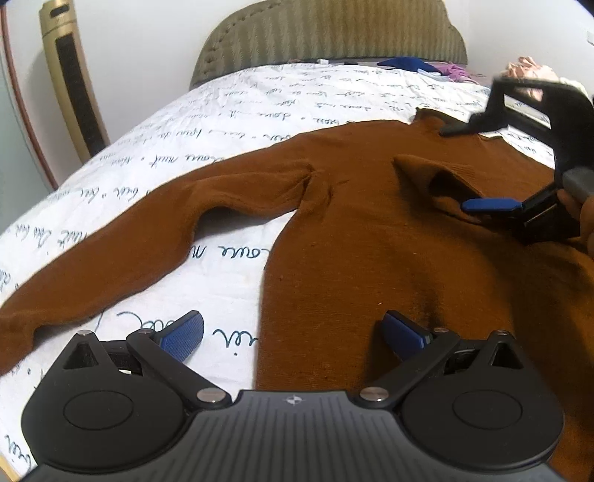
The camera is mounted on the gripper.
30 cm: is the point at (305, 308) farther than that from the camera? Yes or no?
No
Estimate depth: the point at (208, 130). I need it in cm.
34.7 cm
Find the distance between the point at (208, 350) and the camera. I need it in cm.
14.5 cm
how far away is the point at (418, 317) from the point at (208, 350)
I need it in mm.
123 mm
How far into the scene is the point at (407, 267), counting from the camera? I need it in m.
0.173 m
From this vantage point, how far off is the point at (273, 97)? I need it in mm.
443 mm
